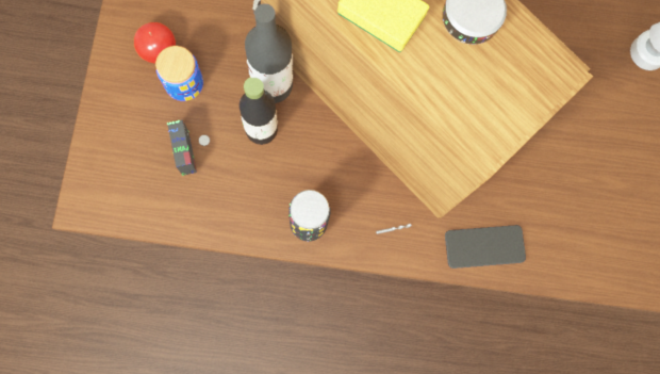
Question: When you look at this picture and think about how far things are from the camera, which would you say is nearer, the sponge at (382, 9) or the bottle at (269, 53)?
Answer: sponge

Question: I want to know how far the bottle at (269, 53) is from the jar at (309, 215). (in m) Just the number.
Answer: 0.26

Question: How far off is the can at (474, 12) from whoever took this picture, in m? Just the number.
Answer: 0.96

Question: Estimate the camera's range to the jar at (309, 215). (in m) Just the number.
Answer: 1.13

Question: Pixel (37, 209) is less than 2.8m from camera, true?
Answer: yes

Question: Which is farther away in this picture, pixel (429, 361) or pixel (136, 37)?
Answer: pixel (429, 361)

